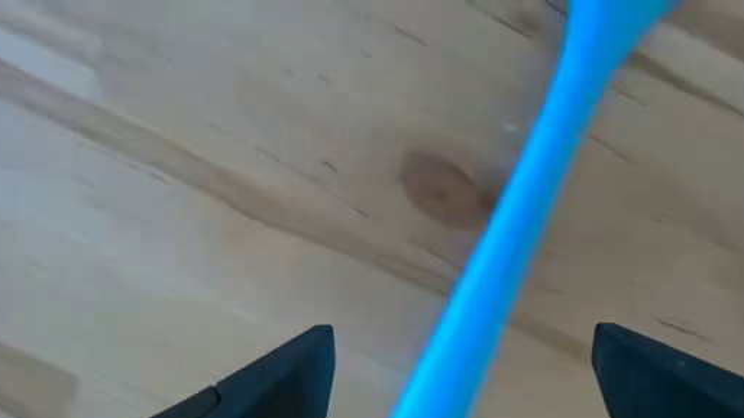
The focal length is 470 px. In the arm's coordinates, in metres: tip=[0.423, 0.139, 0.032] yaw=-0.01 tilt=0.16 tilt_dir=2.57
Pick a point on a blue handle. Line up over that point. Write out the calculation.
Blue handle: at (610, 22)
Going straight down, the gripper lands at: (477, 294)
Error right in the image ≈ 0.032 m
Error up in the image ≈ 0.073 m
Image right, in the arm's axes = (cos(yaw), sin(yaw)) = (cos(-0.01), sin(-0.01)) = (1.000, -0.010)
Image up, in the arm's axes = (-sin(yaw), cos(yaw)) = (0.010, 1.000)
Move = error right * image right + error up * image up = 0.032 * (1.000, -0.010) + 0.073 * (0.010, 1.000) = (0.033, 0.073) m
New position = tip + move = (0.423, 0.139) + (0.033, 0.073) = (0.456, 0.212) m
Distance to move = sqrt(0.033^2 + 0.073^2) = 0.080 m
Lined up before moving (within 0.02 m)? 0.080 >= 0.02, so no
